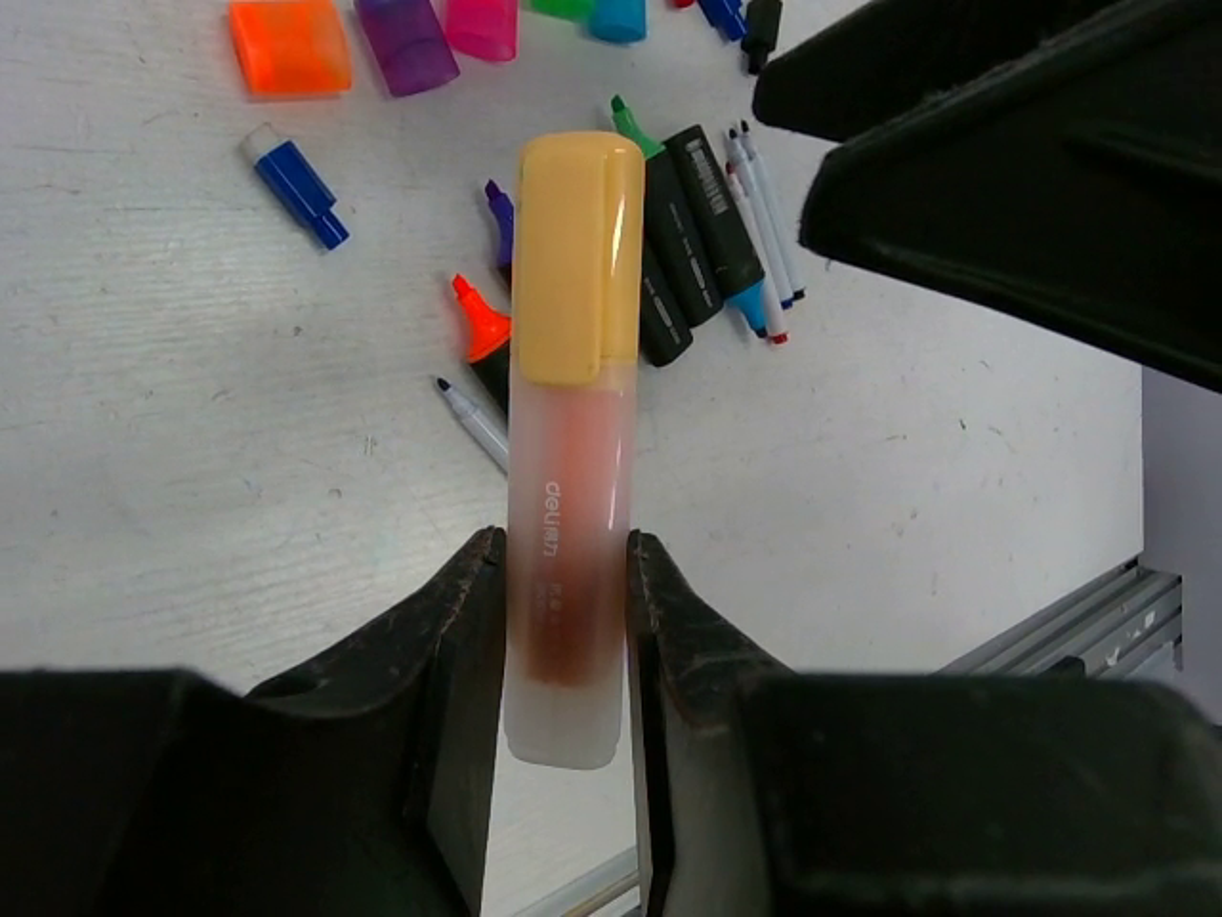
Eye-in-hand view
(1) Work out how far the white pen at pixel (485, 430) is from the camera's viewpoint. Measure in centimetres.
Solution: It's about 28 centimetres away.
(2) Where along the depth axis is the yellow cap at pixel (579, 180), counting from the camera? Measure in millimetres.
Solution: It's about 128 millimetres away.
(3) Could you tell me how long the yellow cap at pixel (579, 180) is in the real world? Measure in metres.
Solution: Somewhere around 0.04 metres.
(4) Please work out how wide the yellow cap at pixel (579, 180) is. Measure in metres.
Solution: Close to 0.02 metres.
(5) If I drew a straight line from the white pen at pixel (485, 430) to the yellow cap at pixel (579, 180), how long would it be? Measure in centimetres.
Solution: Around 17 centimetres, point to point.
